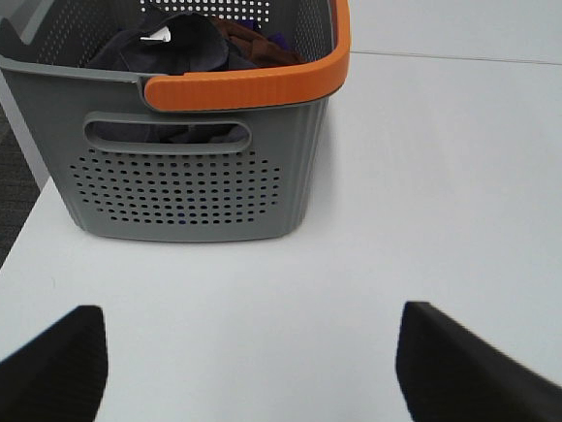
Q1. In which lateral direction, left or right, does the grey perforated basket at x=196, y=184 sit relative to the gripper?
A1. left

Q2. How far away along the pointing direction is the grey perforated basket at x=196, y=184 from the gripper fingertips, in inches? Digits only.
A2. 10.7

